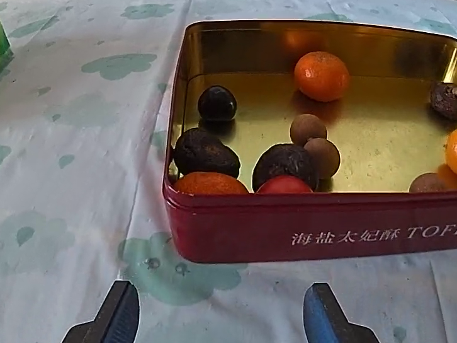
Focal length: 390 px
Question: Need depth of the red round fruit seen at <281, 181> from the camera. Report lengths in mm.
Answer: Close to 186 mm.

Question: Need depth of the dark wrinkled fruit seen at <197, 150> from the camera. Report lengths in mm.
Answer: Close to 209 mm.

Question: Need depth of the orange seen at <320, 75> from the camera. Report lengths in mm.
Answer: Close to 267 mm.

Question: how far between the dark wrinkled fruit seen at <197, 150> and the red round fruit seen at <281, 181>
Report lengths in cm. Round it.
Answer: I'd say 5 cm.

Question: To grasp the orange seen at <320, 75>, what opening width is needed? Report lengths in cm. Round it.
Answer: 4 cm

